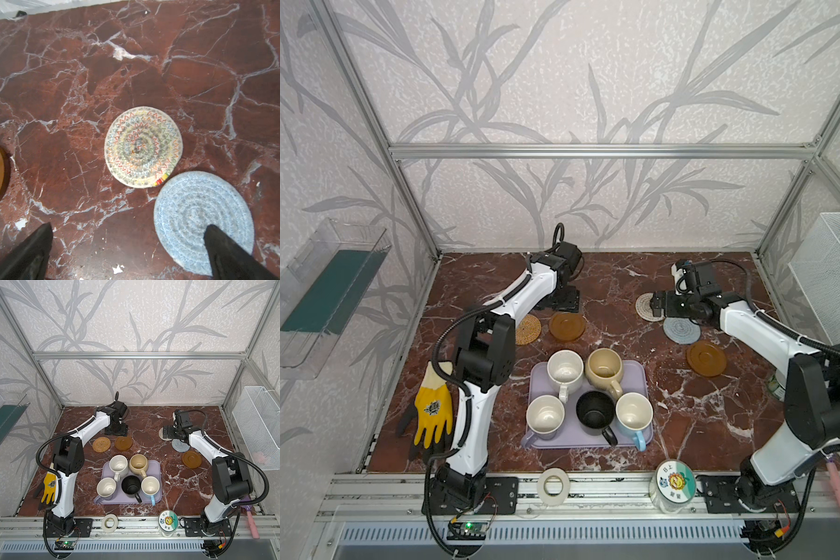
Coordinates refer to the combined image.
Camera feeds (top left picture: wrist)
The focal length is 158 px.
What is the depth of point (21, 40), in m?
0.318
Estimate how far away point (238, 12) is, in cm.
23.1
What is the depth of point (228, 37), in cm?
22.7
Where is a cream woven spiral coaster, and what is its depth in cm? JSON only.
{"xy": [143, 147], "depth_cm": 21.7}
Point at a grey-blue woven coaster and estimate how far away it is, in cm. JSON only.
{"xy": [202, 218], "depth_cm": 18.4}
